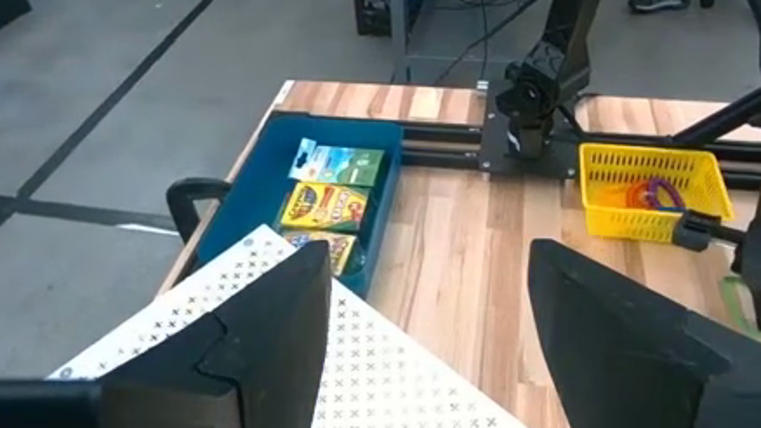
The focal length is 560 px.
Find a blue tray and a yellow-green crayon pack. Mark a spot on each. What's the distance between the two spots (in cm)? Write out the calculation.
Blue tray: pixel (251, 207), depth ≈ 69.9 cm
Yellow-green crayon pack: pixel (324, 207), depth ≈ 68.9 cm
Gap in the image plane ≈ 9.2 cm
Depth gap = 69.9 - 68.9 = 1.0 cm
Total distance = sqrt(gap in the image plane^2 + depth gap^2) = sqrt(9.2^2 + 1.0^2) = 9.3 cm
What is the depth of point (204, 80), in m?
2.625
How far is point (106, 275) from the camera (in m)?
1.784
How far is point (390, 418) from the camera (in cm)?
37.9
